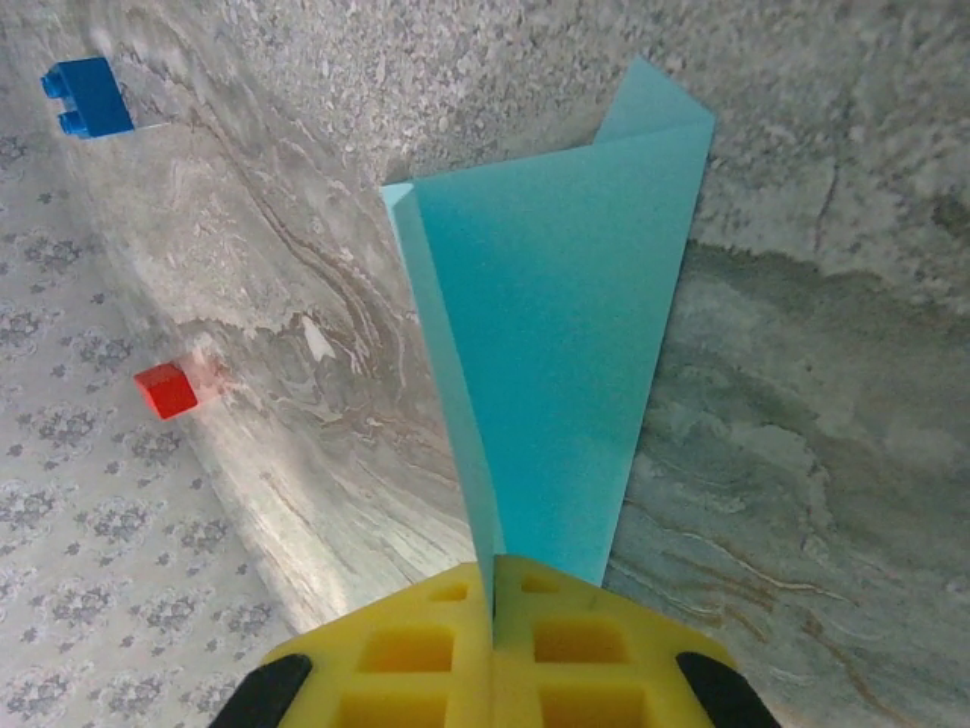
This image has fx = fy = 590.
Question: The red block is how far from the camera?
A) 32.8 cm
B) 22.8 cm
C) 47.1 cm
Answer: C

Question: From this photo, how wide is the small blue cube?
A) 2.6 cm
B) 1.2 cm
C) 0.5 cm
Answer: A

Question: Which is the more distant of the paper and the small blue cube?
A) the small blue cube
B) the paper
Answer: A

